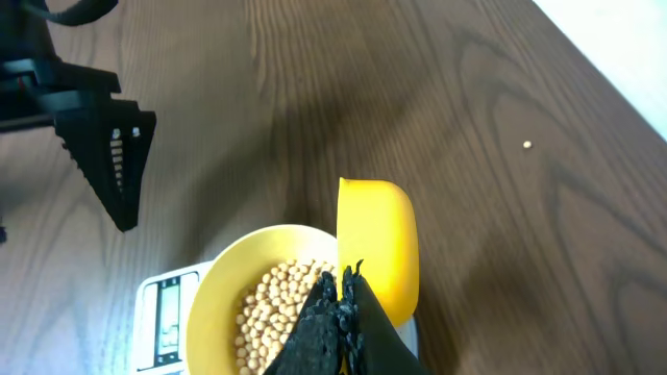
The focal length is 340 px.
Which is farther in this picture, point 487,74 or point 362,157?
point 487,74

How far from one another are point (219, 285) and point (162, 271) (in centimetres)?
12.2

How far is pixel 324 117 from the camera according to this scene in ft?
1.224

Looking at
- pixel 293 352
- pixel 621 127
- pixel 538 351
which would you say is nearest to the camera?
pixel 293 352

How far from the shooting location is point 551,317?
0.250 m

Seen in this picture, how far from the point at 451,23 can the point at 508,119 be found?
157mm

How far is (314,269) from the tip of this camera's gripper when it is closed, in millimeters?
155

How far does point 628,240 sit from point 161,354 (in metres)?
0.382

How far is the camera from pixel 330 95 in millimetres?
387

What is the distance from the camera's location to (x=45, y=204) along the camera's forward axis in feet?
1.234

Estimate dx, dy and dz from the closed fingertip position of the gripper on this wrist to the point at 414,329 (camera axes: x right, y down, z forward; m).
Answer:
(0.060, 0.068, 0.145)

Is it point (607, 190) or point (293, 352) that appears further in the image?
point (607, 190)

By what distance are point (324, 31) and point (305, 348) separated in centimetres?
44.3

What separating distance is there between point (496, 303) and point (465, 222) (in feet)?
0.227

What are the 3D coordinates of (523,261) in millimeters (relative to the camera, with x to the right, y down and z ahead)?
(156, 62, 271)

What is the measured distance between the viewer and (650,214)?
274 millimetres

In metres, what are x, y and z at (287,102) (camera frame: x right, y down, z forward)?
(-0.050, -0.096, 0.392)

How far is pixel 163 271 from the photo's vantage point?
31.6cm

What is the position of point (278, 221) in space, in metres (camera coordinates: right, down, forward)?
(-0.049, 0.034, 0.322)

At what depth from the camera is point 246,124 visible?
1.265 ft

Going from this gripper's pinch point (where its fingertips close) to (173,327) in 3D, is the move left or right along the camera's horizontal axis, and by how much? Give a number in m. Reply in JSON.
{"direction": "left", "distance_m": 0.126}

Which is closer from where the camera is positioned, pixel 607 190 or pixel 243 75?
pixel 607 190

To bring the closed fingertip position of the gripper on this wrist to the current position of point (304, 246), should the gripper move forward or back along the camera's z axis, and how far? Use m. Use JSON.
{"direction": "forward", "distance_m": 0.144}

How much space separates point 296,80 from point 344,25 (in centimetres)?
10.8

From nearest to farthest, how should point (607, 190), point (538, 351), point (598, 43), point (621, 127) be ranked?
point (538, 351) → point (607, 190) → point (621, 127) → point (598, 43)

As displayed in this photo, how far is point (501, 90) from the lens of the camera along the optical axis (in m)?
0.355

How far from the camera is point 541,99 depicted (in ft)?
1.122
